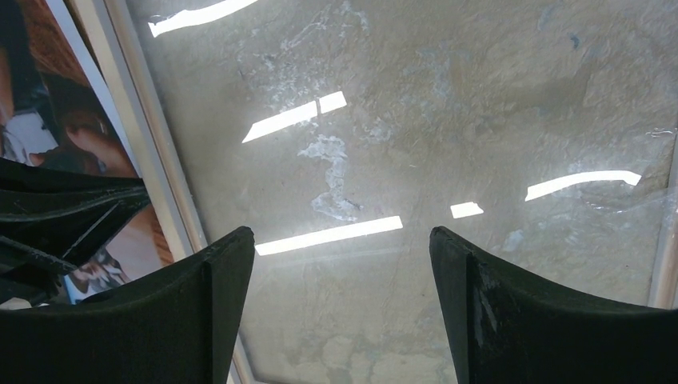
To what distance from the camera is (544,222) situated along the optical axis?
0.631ft

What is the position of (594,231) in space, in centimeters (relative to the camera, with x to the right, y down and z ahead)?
(13.4, 1.8, 18.5)

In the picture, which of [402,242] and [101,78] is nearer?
[402,242]

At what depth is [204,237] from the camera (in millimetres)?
285

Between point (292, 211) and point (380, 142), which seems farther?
point (292, 211)

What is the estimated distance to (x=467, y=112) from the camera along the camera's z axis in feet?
0.603

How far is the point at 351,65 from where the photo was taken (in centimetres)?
19.6

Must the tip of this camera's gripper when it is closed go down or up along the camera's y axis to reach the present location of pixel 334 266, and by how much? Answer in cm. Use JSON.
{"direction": "down", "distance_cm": 3.6}

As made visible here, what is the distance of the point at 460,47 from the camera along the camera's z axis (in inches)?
6.82

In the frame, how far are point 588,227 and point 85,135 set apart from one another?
14.61 inches

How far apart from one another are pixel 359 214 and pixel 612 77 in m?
0.151

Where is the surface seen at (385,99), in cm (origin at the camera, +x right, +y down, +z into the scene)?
(2.3, -5.6, 19.6)

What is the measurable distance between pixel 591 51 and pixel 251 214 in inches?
8.95

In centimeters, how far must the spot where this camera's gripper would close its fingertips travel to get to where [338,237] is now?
9.6

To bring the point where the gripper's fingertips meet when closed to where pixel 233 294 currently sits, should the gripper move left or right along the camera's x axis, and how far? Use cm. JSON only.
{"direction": "left", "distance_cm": 3.8}

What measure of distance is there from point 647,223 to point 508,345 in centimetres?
15.1

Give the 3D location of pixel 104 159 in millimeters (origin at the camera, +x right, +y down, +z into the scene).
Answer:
(-205, -33, 292)

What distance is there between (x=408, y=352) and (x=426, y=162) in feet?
0.496

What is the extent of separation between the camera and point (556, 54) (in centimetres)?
16.1

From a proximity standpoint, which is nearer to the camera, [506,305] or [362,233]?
[506,305]

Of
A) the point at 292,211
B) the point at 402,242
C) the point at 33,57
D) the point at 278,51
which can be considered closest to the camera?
the point at 278,51

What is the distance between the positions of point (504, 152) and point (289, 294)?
194 millimetres

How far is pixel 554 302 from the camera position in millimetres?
69

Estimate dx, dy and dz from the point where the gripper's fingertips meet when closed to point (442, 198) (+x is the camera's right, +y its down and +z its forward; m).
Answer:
(0.060, -0.015, 0.058)

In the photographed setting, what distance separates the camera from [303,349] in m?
0.304

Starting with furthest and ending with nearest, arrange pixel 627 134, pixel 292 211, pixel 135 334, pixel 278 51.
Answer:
1. pixel 292 211
2. pixel 278 51
3. pixel 627 134
4. pixel 135 334

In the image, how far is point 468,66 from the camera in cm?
17.6
